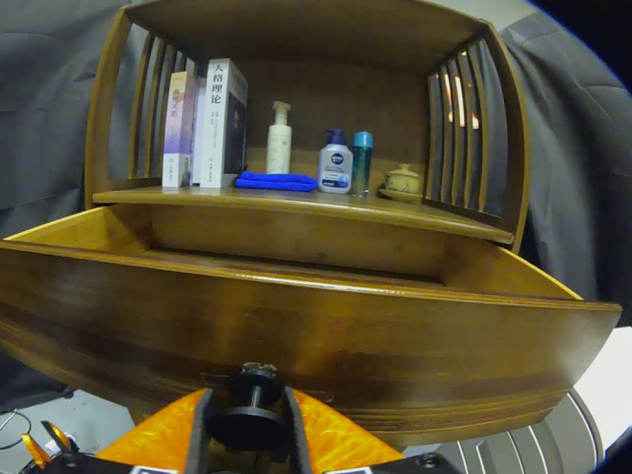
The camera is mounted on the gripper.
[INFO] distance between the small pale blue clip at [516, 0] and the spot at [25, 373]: No small pale blue clip in view
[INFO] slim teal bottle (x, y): [362, 160]
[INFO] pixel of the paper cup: Not in view
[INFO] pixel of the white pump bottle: [280, 137]
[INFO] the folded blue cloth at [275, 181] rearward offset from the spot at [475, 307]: 14.1 inches
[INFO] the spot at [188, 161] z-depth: 18.0 inches
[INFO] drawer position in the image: [294, 337]
